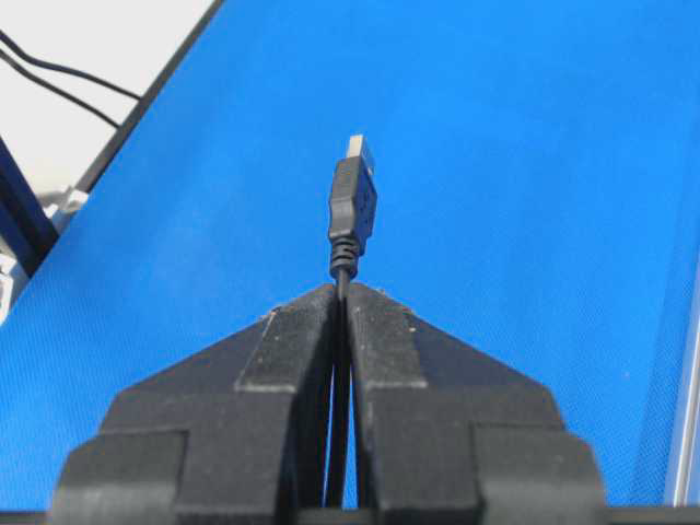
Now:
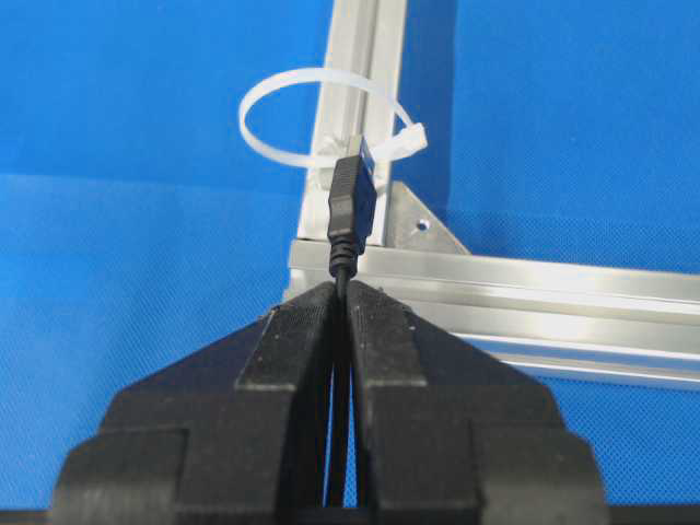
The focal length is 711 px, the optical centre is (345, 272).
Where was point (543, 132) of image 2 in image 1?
out of view
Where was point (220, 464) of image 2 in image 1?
on the gripper
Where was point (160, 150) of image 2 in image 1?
out of view
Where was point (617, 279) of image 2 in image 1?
out of view
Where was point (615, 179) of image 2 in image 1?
out of view
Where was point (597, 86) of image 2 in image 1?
out of view
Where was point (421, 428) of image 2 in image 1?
on the gripper
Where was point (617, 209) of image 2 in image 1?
out of view
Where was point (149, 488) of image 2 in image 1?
on the gripper
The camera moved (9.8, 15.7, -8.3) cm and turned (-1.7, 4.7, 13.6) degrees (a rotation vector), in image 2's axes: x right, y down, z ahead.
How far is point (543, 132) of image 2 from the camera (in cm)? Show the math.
Same point in image 1: out of view, so can't triangulate
Depth by eye ~ 29.1 cm
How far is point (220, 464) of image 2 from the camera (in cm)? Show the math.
Same point in image 1: it moves with the camera, so can't triangulate
Depth by eye ~ 6.9 cm
